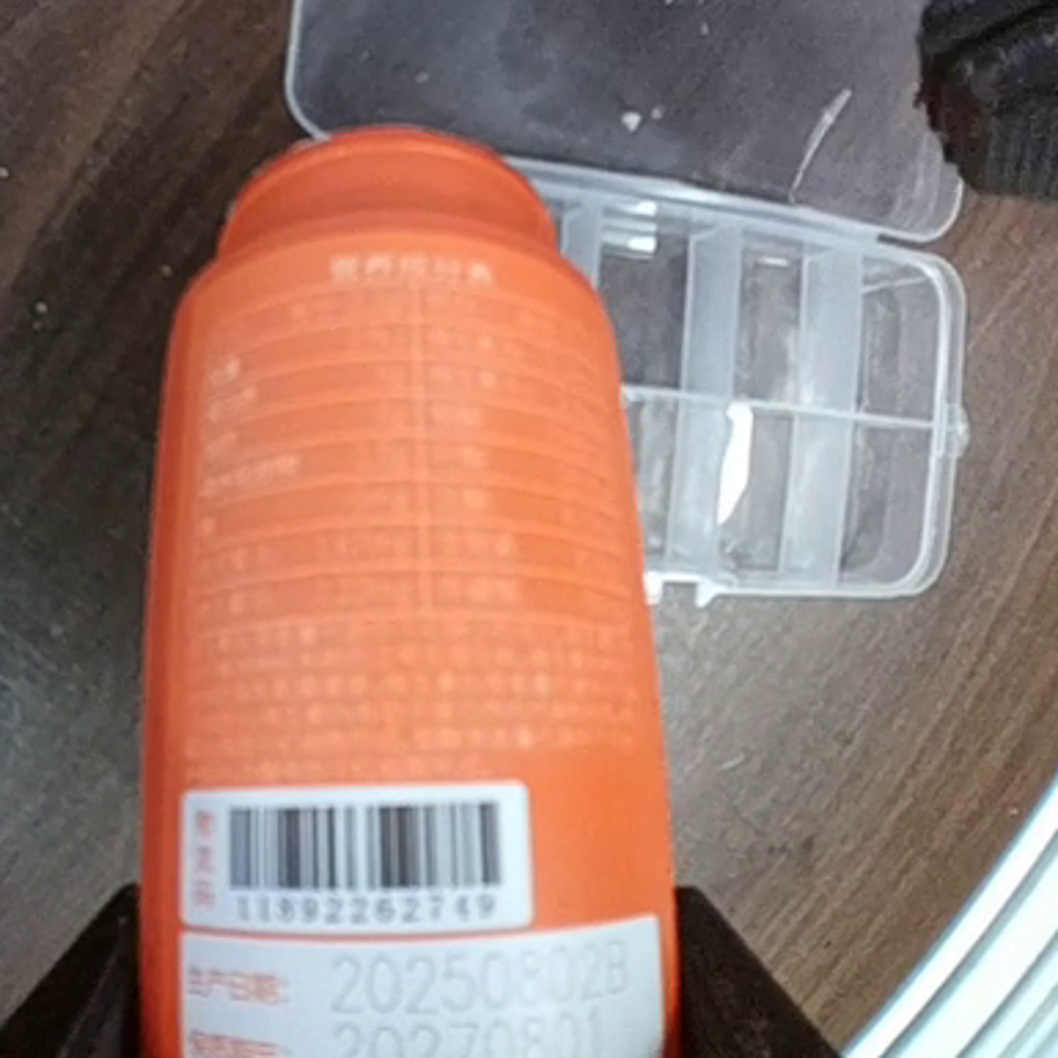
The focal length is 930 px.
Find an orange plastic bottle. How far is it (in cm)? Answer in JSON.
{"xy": [408, 847], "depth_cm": 6.3}
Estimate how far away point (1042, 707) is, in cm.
18.1
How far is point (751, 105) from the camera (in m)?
0.163
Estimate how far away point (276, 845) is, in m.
0.065
